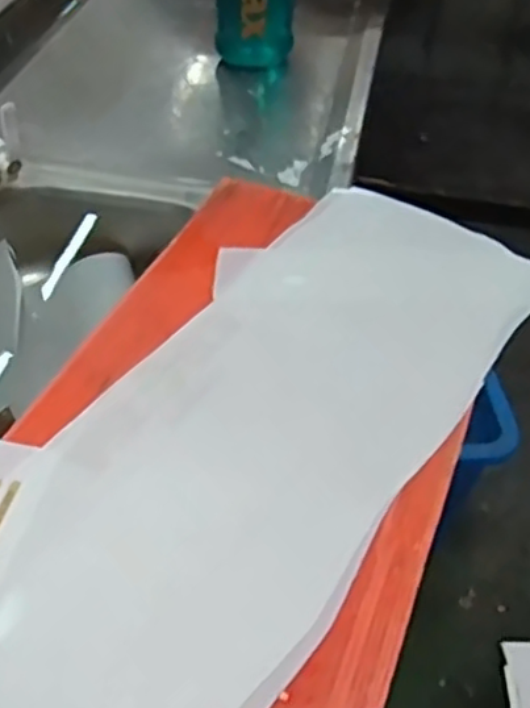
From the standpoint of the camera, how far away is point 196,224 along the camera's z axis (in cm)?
69.8

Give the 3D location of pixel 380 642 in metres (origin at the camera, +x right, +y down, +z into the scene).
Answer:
(0.061, 0.154, 0.428)

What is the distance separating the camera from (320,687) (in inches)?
16.11

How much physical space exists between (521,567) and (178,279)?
0.835 meters

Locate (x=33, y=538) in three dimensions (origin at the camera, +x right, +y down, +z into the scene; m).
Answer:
(-0.136, 0.109, 0.459)

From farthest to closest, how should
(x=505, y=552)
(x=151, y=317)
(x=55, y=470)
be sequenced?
(x=505, y=552) > (x=151, y=317) > (x=55, y=470)

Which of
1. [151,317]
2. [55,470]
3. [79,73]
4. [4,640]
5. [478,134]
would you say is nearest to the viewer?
[4,640]

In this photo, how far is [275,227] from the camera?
2.304 ft

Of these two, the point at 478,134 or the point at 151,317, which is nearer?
the point at 151,317

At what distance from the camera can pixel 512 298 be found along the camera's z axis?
2.085ft

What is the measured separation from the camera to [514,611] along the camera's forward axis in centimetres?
118.4

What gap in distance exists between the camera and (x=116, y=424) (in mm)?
521

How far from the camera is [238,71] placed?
974mm

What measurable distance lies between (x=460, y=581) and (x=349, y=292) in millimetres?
726

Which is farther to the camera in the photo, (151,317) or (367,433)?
(151,317)

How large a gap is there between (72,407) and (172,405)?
0.069 m

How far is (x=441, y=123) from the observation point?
2.050 metres

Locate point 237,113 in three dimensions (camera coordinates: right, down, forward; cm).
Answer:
(-3.2, -27.2, 90.0)

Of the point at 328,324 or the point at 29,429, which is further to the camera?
the point at 328,324

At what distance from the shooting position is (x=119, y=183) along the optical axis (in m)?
0.773

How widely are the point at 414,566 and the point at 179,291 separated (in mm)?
289

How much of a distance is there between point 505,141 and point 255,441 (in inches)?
69.04

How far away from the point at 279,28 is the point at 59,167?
1.147 ft
